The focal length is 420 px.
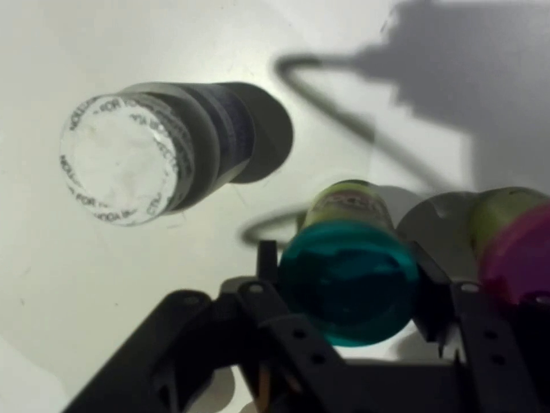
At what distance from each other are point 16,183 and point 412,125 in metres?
0.21

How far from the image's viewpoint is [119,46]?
0.20m

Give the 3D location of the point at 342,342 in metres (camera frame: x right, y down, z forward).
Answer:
(0.024, 0.048, 0.150)

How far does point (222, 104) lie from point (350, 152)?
6.5 centimetres

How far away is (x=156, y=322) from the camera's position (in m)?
0.11

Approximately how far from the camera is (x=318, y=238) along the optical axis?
0.14 metres

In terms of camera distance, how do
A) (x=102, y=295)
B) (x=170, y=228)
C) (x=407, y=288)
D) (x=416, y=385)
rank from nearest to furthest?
(x=416, y=385) < (x=407, y=288) < (x=170, y=228) < (x=102, y=295)

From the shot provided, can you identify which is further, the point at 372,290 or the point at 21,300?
the point at 21,300

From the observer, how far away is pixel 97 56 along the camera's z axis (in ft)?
0.67

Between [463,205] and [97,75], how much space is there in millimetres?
184

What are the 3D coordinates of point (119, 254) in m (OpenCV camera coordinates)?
(-0.087, 0.027, 0.233)

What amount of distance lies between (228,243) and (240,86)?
3.09 inches

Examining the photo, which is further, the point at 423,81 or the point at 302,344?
the point at 423,81

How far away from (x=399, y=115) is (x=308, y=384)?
13.6cm

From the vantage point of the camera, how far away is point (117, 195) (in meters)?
0.13

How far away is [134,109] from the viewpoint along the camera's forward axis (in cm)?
11.8

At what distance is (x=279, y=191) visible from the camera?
0.669ft

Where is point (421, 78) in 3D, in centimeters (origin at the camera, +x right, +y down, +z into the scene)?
(6.1, -5.4, 17.8)

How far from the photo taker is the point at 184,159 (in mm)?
123

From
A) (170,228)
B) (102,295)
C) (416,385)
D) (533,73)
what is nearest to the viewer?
(416,385)

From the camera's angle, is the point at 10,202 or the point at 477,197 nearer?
the point at 477,197

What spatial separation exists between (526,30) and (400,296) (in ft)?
0.38

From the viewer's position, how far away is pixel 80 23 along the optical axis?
20.2 centimetres
